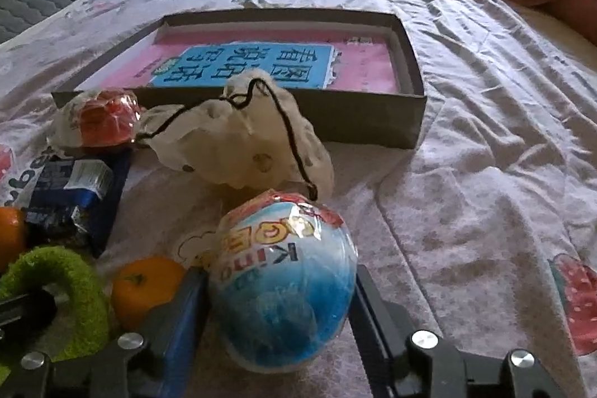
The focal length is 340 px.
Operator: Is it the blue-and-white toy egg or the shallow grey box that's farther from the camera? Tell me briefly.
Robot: It would be the shallow grey box.
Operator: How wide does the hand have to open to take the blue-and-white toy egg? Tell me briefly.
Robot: About 44 mm across.
